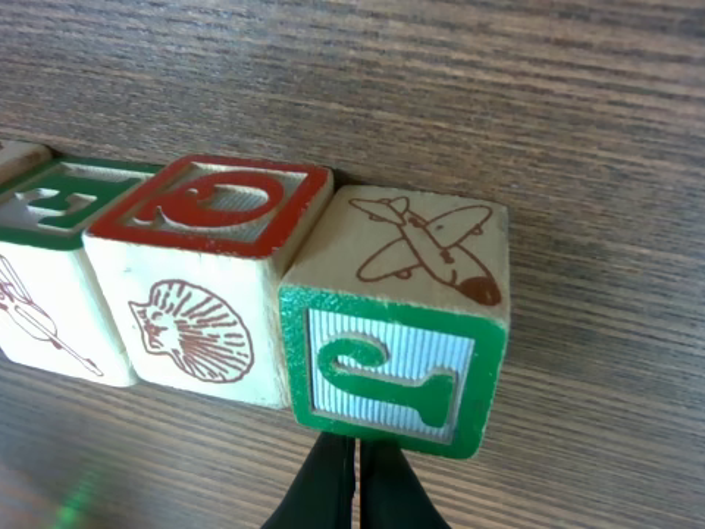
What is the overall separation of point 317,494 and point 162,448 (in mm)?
114

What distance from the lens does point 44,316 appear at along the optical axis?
0.254 feet

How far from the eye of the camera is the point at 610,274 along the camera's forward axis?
0.265 feet

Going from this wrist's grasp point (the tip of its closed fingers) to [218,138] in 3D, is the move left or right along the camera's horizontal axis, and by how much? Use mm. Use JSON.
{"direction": "left", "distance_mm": 25}

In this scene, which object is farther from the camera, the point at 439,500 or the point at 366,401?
the point at 439,500

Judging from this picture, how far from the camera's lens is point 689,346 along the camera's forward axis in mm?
85

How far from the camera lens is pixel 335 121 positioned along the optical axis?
78mm

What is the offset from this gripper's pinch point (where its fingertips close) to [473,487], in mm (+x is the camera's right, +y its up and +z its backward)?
(31, -25, -31)

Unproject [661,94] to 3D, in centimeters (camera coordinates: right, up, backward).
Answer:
(4.2, 2.3, -6.4)

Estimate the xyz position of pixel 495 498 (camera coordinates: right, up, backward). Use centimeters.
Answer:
(3.8, -6.3, -12.6)

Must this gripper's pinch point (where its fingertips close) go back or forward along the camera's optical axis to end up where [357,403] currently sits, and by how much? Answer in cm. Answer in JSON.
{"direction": "back", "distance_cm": 2.7}

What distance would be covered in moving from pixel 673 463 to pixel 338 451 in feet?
0.259

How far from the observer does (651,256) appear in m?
0.077

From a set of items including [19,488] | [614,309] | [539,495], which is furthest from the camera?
[19,488]

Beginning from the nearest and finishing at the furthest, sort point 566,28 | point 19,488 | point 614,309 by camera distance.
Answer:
point 566,28 < point 614,309 < point 19,488

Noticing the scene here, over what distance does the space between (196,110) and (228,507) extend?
143mm

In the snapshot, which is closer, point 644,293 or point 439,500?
point 644,293

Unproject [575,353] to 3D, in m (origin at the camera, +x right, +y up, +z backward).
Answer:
(0.044, -0.017, -0.092)

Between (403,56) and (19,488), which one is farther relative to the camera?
(19,488)

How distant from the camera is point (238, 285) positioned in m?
0.062

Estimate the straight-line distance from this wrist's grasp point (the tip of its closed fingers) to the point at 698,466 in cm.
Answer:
7.5

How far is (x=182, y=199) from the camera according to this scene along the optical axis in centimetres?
7.2

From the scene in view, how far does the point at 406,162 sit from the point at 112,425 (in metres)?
0.136

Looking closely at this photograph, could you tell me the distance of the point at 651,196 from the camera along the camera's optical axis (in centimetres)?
7.2

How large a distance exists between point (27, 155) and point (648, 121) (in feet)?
0.350

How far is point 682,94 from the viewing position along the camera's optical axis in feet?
0.208
